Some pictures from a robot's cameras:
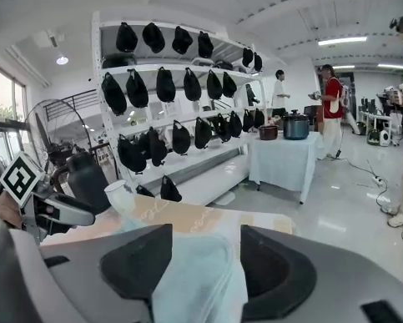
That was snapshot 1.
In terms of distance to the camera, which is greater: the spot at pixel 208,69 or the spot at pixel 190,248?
The spot at pixel 208,69
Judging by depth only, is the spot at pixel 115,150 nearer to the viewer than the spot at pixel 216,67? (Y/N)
Y
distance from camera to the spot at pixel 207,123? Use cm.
Approx. 104.5 centimetres
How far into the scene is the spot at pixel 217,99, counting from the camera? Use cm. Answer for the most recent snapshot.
Approx. 115.0 centimetres
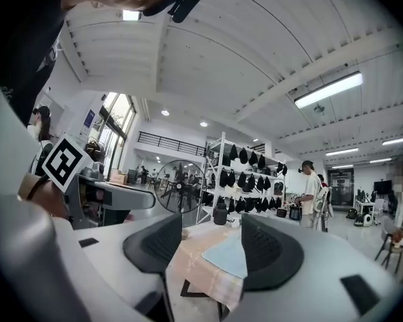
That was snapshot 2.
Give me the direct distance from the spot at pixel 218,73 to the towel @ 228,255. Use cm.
Approx. 227.7 centimetres
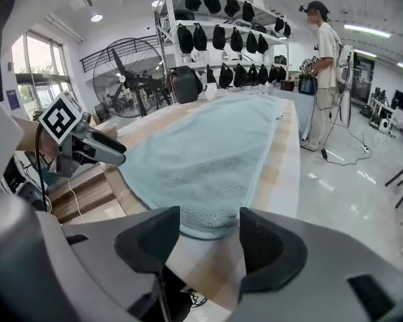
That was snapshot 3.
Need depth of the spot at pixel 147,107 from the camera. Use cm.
Approx. 111.7 centimetres
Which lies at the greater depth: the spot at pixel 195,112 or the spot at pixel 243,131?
The spot at pixel 195,112
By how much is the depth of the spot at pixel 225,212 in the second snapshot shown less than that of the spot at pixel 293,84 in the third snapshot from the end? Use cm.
263.6 centimetres
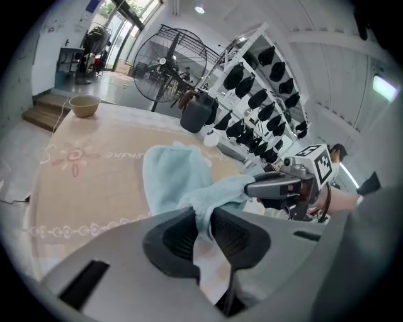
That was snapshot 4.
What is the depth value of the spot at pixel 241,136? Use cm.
Approx. 114.2 centimetres
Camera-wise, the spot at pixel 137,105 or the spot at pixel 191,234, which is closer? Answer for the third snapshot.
The spot at pixel 191,234
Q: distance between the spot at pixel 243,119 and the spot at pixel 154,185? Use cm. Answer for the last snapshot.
Approx. 112.5 centimetres
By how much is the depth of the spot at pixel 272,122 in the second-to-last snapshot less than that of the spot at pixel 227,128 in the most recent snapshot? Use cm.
85.0 centimetres
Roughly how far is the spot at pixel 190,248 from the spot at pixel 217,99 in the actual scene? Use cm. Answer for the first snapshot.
Approx. 122.8 centimetres
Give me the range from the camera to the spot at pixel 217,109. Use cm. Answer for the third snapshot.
Approx. 39.6 centimetres
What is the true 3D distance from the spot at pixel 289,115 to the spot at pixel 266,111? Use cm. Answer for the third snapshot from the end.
Approx. 62.2 centimetres
